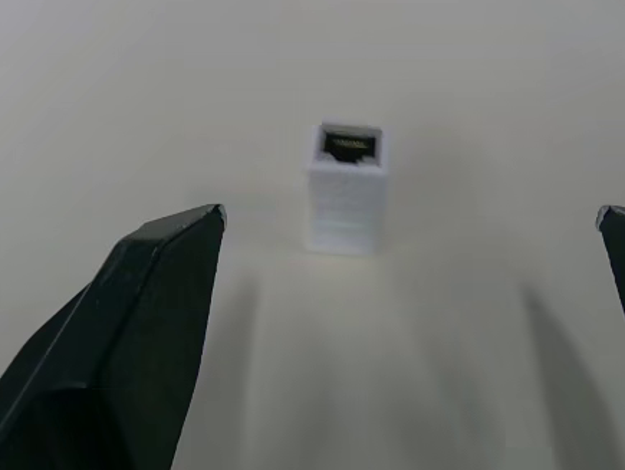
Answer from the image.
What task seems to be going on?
Picking up a small object

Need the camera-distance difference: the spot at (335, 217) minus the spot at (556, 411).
2.3 cm.

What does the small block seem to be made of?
Plastic, it seems

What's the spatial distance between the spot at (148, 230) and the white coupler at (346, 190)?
6.4 cm.

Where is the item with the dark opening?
On a pale, plain surface

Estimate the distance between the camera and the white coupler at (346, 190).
14.1 cm.

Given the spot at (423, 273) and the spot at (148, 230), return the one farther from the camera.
The spot at (423, 273).

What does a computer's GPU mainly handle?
Graphics and parallel calculations

